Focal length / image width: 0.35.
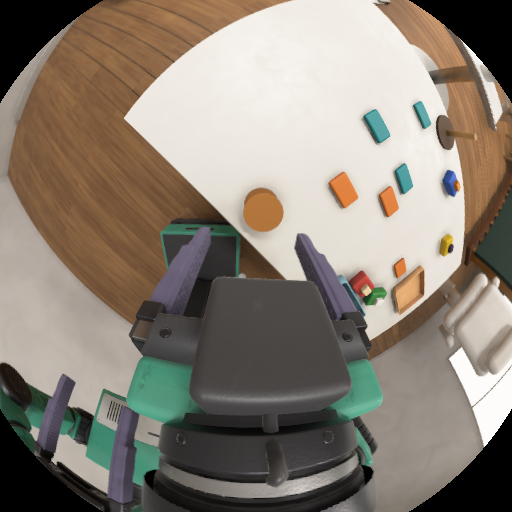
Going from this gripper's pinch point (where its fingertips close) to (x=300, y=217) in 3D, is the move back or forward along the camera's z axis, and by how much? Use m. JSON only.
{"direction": "forward", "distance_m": 0.130}

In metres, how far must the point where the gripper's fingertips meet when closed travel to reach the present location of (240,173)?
0.14

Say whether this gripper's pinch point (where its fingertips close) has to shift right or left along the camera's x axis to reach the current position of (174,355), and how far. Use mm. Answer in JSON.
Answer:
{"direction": "left", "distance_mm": 24}

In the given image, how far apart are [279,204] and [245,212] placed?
1.87 inches

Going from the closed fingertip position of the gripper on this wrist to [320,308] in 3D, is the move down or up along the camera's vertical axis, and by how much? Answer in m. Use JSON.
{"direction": "down", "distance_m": 0.030}

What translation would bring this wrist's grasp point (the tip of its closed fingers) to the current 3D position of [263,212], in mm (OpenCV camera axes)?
(13, -42, 73)

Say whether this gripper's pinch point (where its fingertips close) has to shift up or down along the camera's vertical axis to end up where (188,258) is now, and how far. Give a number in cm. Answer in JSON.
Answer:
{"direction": "down", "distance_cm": 1.9}

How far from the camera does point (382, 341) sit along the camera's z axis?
2.00 metres

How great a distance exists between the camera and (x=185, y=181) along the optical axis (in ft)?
2.91

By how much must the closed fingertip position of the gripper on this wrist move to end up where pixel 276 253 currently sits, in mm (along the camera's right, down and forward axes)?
(41, 12, 166)

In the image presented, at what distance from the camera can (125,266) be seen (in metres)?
1.16

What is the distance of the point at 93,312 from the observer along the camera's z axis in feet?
4.00

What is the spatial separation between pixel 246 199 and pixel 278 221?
67 millimetres

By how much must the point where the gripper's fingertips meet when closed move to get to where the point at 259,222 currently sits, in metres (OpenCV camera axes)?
(0.007, -0.030, 0.080)

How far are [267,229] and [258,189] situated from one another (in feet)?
0.22

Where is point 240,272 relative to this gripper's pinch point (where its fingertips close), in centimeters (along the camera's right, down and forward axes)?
(-10.3, 12.9, 104.9)

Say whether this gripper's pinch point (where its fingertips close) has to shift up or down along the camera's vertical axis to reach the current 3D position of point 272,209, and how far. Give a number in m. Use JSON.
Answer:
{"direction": "up", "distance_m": 0.046}

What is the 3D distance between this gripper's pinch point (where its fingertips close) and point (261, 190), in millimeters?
131

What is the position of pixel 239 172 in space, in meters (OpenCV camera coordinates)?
(-0.025, -0.129, 0.256)

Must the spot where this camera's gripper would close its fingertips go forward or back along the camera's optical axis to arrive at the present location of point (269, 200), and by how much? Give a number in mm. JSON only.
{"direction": "forward", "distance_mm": 64}
